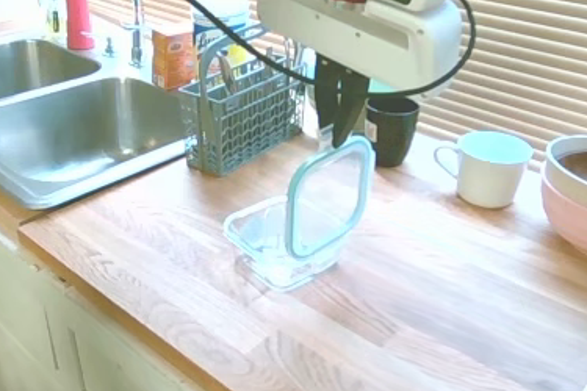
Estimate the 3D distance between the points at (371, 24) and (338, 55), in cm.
4.8
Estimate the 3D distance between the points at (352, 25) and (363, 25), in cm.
1.1
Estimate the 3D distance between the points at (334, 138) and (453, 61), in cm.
15.3
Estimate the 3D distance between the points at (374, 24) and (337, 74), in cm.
7.5
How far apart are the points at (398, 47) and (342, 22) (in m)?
0.058
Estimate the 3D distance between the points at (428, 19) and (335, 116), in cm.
15.7
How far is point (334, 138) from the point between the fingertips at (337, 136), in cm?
1.3
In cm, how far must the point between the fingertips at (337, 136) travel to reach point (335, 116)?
3.4
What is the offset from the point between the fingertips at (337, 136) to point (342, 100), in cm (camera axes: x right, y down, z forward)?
-0.1, -3.0, -4.5
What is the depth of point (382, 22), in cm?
49.2
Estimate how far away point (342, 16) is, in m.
0.516
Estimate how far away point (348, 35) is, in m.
0.520
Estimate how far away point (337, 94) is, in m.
0.581
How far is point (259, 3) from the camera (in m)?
0.580
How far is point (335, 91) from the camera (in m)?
0.576
